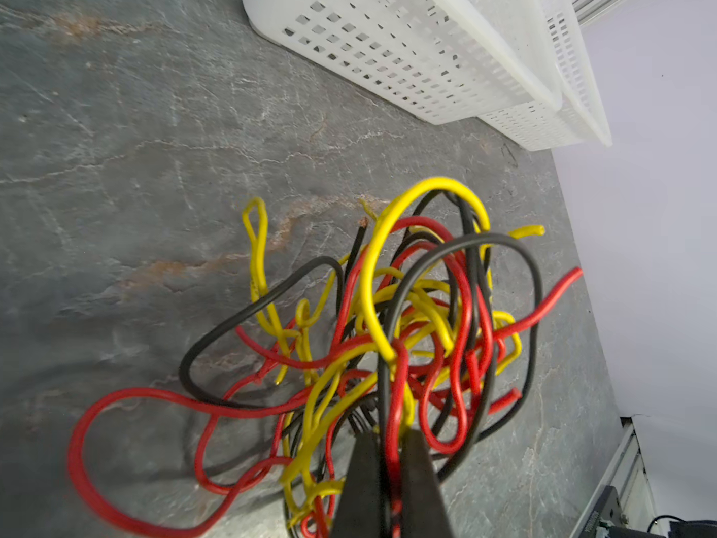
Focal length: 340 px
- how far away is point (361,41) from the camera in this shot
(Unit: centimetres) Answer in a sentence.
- That's 19.8 centimeters.
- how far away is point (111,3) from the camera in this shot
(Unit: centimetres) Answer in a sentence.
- That's 15.6 centimeters.
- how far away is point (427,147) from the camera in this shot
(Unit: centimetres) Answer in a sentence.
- That's 31.1 centimeters.
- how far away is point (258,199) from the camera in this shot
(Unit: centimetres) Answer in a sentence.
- That's 17.7 centimeters.
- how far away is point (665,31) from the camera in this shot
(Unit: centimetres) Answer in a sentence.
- That's 54.8 centimeters.
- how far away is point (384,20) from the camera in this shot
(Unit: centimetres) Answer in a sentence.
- That's 17.8 centimeters.
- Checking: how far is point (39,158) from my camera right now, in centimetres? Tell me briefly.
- About 12.9 centimeters from the camera.
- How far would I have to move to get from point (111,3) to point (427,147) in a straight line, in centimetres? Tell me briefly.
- Estimated: 23.2 centimeters.
